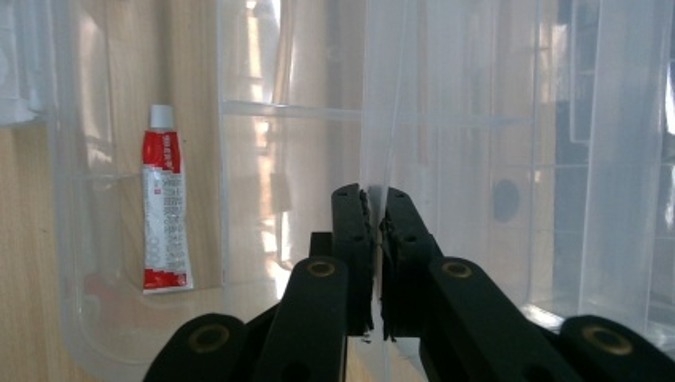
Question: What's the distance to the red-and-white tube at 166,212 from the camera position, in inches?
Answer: 9 inches

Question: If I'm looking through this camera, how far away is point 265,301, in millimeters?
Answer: 259 millimeters

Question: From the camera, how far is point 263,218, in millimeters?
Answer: 250 millimeters

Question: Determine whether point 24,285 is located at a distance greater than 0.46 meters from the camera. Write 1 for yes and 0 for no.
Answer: 0

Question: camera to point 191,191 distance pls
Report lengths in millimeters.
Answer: 238 millimeters

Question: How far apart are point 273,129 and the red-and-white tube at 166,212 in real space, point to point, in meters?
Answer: 0.09 meters

